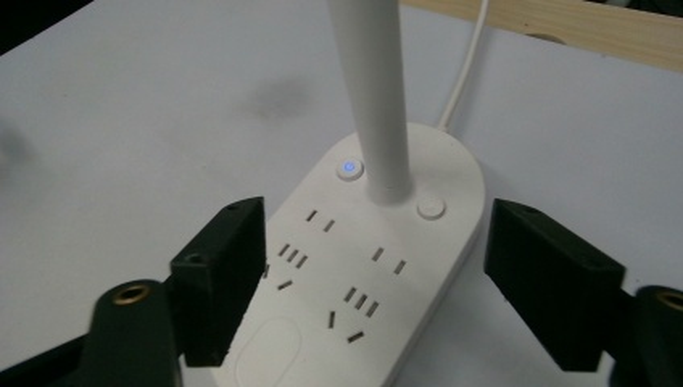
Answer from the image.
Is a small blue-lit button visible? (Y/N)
Y

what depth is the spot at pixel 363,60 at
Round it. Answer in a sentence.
The distance from the camera to the spot at pixel 363,60 comes out to 12 centimetres.

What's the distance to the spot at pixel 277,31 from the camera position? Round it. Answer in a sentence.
The camera is separated from the spot at pixel 277,31 by 34 centimetres.

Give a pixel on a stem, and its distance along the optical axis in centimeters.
374,97, 13 centimetres

